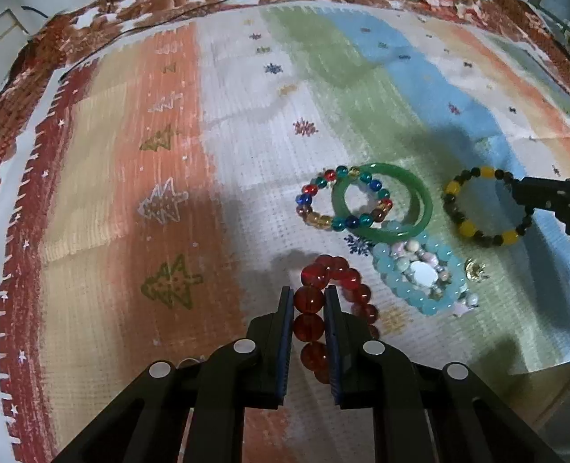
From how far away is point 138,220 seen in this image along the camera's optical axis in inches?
7.56

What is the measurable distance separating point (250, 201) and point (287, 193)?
28mm

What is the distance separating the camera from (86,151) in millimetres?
232

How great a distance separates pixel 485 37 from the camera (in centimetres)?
45.8

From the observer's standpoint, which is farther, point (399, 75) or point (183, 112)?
point (399, 75)

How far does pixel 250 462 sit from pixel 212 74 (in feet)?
1.193

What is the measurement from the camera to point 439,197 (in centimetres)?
20.6

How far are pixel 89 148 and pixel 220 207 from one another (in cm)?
18.6

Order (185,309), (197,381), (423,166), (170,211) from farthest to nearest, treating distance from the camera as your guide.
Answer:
(423,166) → (170,211) → (185,309) → (197,381)

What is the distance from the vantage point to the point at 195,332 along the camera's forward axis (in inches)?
6.13

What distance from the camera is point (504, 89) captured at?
30.9 cm

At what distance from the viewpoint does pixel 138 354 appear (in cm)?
14.7

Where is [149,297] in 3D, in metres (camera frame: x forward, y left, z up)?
(0.165, 0.091, -0.044)

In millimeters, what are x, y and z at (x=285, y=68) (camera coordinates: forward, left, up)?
(287, 2, 195)

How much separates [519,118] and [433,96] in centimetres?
17.0

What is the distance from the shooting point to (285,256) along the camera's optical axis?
0.596 ft

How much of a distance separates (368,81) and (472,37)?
0.499 metres

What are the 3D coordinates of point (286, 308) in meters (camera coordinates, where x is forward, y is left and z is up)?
(0.104, 0.000, -0.030)

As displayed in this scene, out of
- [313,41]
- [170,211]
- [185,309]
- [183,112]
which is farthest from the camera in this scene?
[313,41]

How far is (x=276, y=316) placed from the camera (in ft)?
0.322

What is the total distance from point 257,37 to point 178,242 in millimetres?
328

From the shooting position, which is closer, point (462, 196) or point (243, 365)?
point (243, 365)

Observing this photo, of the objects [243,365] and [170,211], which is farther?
[170,211]
